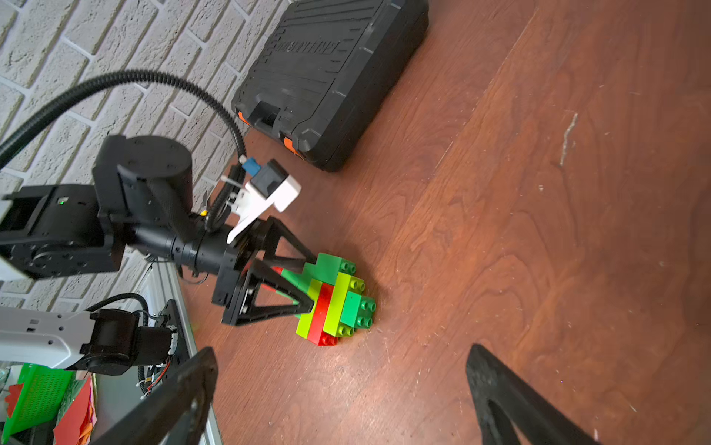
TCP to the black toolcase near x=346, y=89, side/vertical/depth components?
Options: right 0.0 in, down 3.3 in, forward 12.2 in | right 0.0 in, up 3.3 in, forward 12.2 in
right 0.0 in, up 3.3 in, forward 12.2 in
